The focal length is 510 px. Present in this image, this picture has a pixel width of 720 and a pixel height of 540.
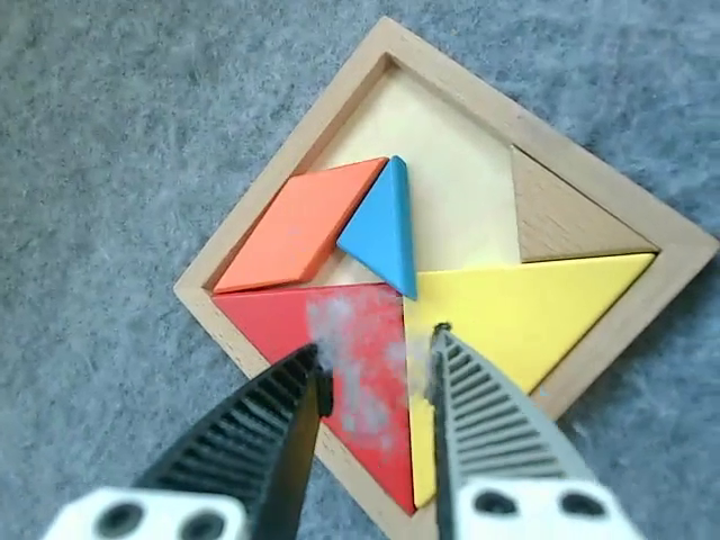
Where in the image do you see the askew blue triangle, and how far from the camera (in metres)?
(383, 231), 0.152 metres

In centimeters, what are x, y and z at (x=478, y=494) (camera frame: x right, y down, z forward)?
(1.7, 3.2, 7.3)

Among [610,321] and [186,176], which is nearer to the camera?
[610,321]

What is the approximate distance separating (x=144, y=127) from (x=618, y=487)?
206mm

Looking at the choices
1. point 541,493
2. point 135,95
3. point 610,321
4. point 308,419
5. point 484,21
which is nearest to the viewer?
point 541,493

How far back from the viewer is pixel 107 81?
0.709ft

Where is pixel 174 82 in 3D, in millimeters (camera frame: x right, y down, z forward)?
(-74, -75, 203)

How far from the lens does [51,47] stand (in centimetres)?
23.0

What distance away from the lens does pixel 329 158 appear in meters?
0.173

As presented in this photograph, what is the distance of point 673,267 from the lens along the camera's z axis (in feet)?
0.424

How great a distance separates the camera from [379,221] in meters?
0.154

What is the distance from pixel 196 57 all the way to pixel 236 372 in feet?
0.405

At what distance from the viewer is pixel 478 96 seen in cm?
15.2

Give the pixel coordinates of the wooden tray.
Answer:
(293, 167)

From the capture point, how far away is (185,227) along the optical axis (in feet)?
0.635

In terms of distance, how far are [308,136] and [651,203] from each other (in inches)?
4.10

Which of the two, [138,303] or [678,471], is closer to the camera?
[678,471]

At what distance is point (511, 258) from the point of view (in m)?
0.147

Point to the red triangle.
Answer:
[367, 428]

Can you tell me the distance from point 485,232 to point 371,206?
0.116ft
